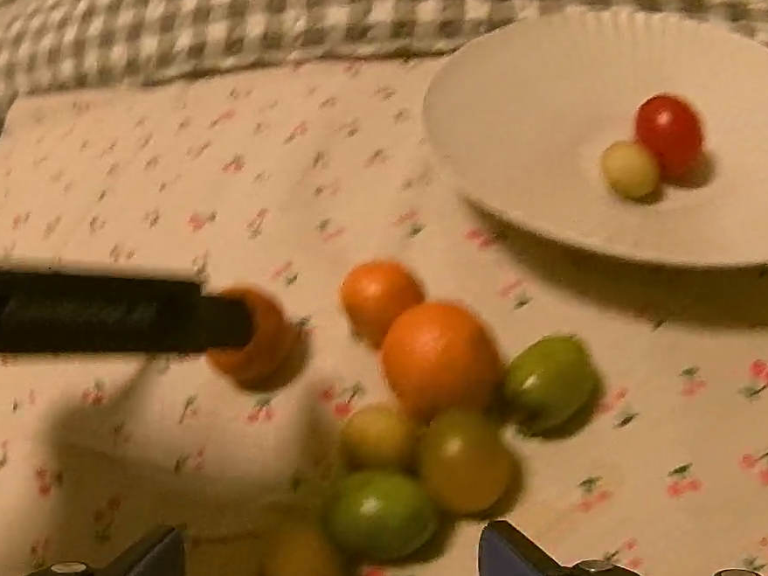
Query: Which way, closer to the camera or farther from it, must the green fruit at x=377, y=514 be carried to arrive at the white plate at x=523, y=111? Format: JSON
Result: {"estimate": "farther"}
Query: Does the green fruit at x=377, y=514 span more than 6.6 cm in width? Format: JSON
Result: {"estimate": false}
Query: right or left: where does the green fruit at x=377, y=514 have to go to get to the red tomato at x=669, y=127? Format: JSON
Result: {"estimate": "right"}
